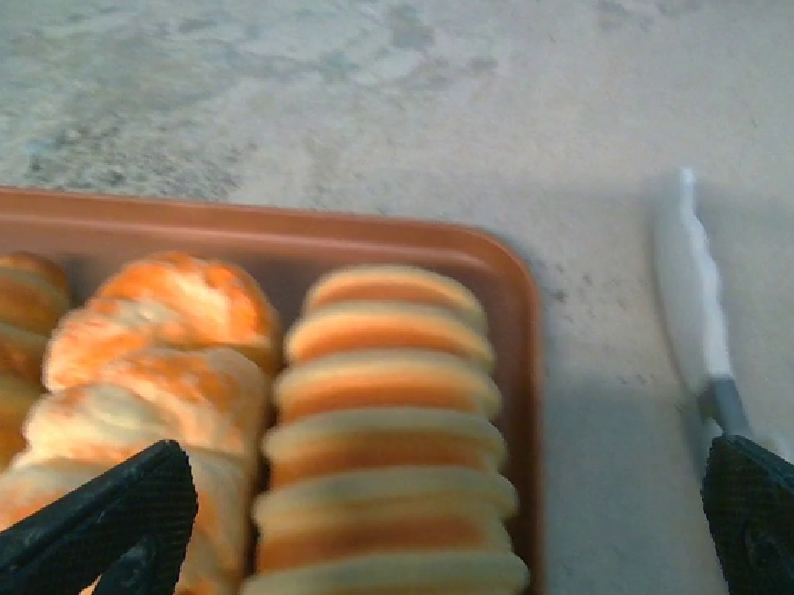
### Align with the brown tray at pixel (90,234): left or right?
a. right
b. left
b. left

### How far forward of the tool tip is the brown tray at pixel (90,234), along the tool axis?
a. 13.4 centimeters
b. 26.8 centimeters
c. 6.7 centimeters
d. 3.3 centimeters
a. 13.4 centimeters

